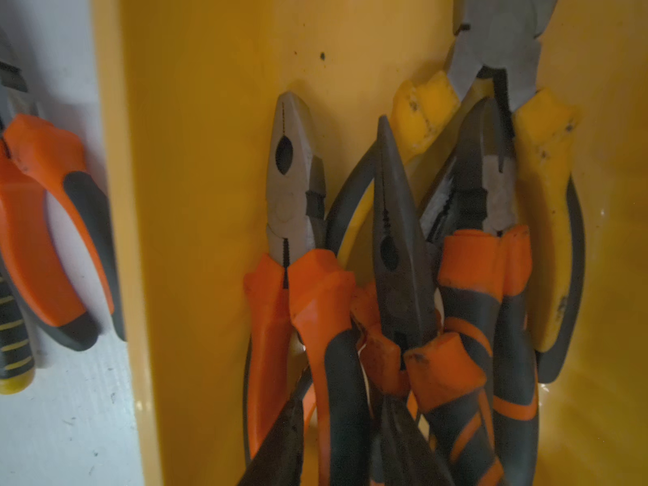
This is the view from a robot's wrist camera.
**Question:** What's the range from the camera to point (91,252) (m)?
**Answer:** ~0.113 m.

**Question:** distance camera point (304,197)
Use m.
**Answer:** ~0.088 m.

**Question:** Q: distance between point (405,380) and point (626,129) (m)?
**Answer:** ~0.122 m.

**Question:** whether point (626,129) is farther from the viewer than point (405,380)
Reply YES or NO.
**Answer:** YES.

